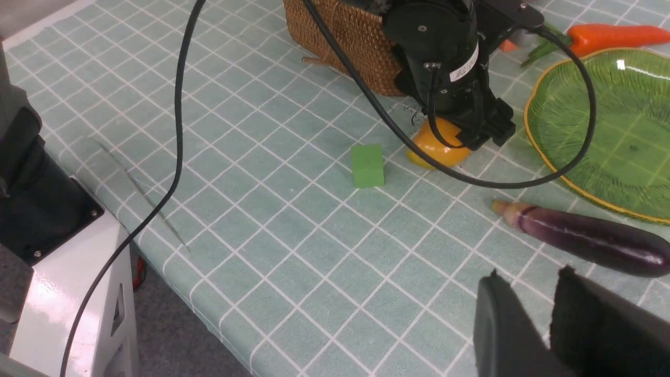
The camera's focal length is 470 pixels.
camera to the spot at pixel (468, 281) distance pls About 46.3 centimetres
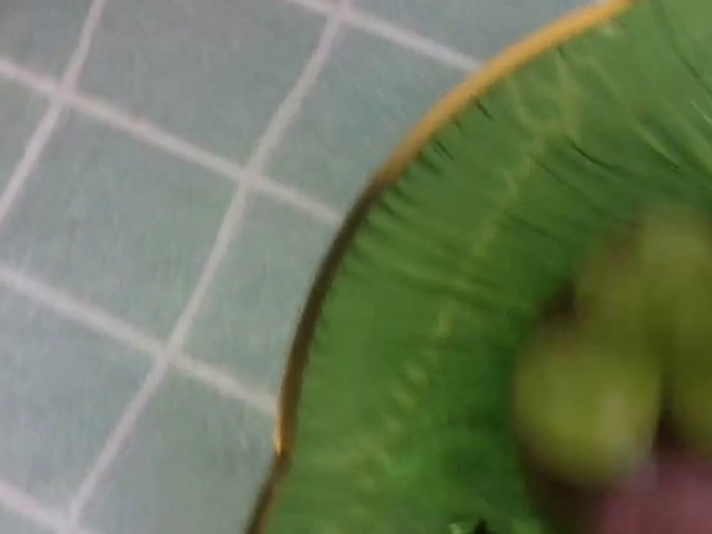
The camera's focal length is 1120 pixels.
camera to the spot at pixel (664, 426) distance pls About 14.8 centimetres
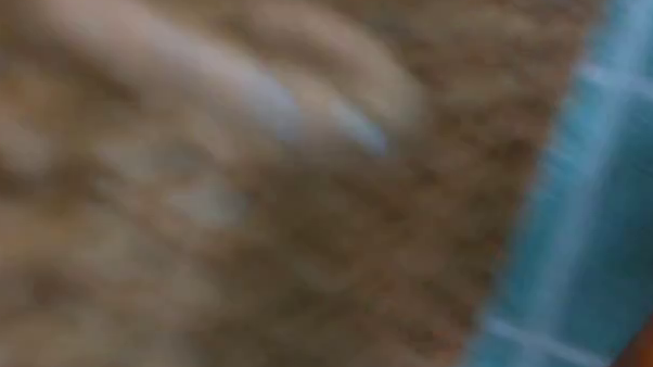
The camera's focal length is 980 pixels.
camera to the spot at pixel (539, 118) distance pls About 12.6 centimetres
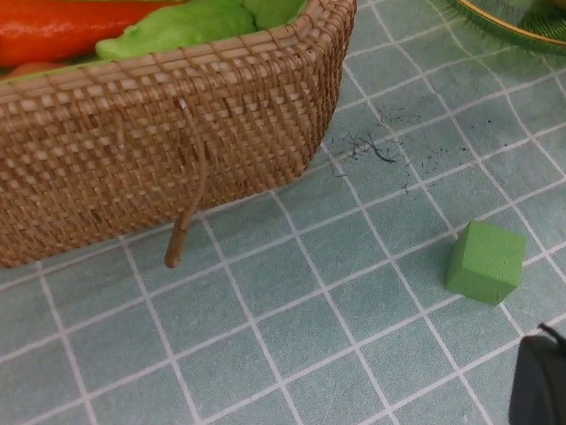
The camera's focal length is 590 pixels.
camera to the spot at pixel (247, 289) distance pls About 35.7 centimetres
